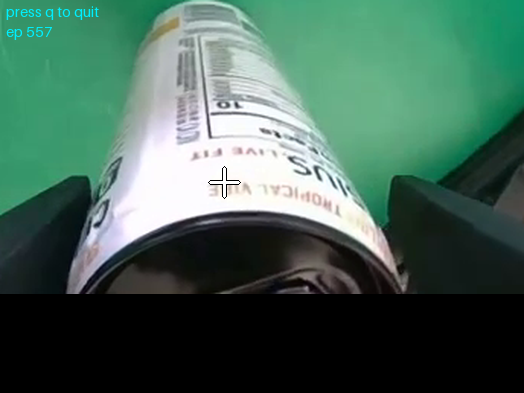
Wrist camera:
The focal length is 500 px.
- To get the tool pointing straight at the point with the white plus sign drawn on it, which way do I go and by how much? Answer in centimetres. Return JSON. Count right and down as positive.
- {"right_cm": -0.8, "down_cm": -2.0}
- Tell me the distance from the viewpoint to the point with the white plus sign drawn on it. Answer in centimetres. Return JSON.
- {"estimate_cm": 7.7}
